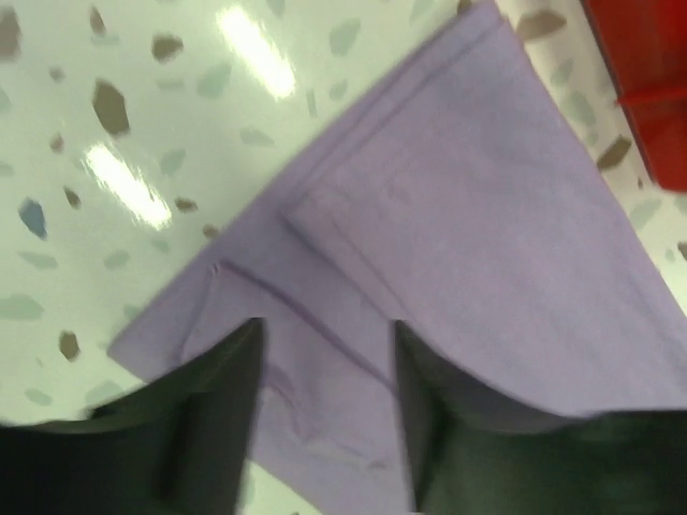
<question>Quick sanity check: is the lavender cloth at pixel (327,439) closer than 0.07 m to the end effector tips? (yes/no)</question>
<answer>no</answer>
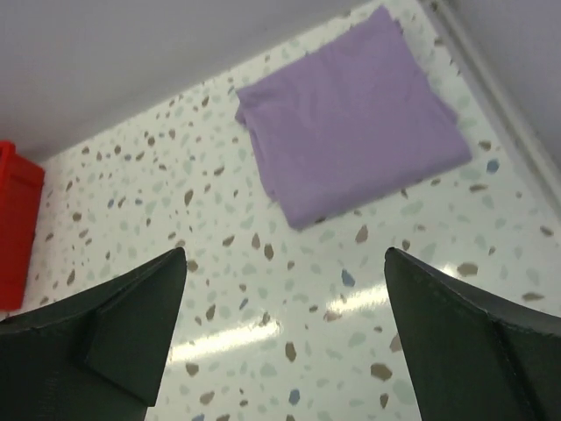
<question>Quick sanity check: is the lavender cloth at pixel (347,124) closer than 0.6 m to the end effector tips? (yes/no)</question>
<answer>yes</answer>
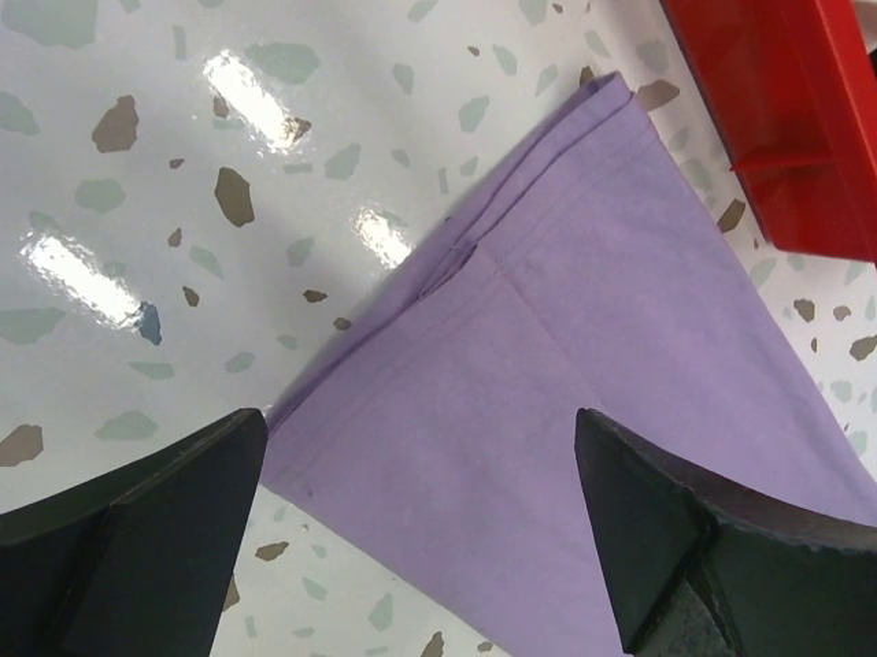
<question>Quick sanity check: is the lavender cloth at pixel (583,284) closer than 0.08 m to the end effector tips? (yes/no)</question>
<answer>no</answer>
